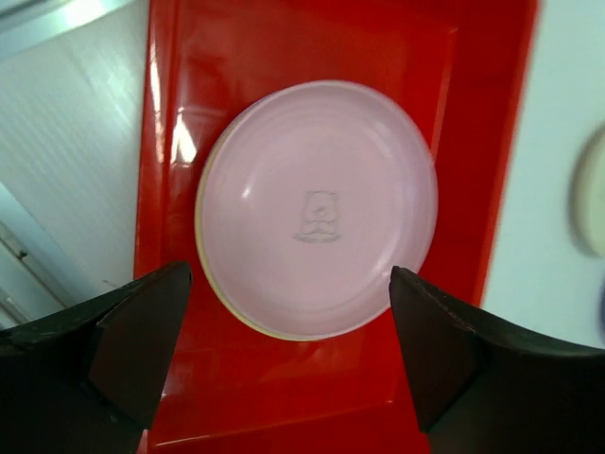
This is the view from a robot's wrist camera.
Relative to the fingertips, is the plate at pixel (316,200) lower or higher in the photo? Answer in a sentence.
In the photo, the plate at pixel (316,200) appears higher than the fingertips.
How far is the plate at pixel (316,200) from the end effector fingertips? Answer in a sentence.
The plate at pixel (316,200) lies roughly 169mm from the fingertips.
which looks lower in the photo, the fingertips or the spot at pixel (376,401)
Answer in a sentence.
The spot at pixel (376,401) is lower in the photo.
